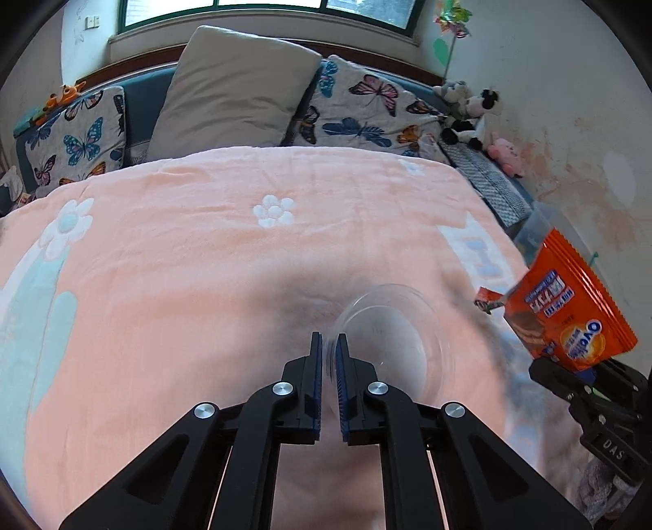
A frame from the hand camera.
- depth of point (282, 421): 2.7 inches
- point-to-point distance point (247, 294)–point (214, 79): 32.4 inches
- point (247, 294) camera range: 6.7 inches
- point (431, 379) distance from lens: 6.2 inches
